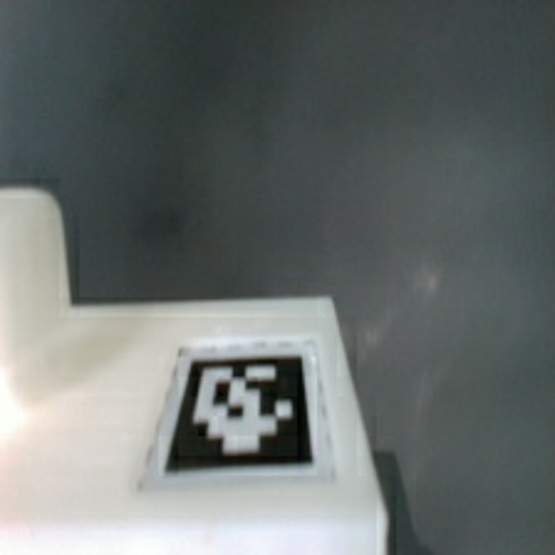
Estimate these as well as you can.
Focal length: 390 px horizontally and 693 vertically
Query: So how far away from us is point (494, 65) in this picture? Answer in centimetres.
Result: 15.0 cm.
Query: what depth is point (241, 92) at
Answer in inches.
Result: 5.5 in.
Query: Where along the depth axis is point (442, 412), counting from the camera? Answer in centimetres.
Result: 17.6 cm.
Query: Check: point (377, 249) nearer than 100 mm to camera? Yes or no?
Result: No.
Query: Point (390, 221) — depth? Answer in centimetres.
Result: 15.6 cm.
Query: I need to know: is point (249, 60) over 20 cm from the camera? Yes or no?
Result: No.
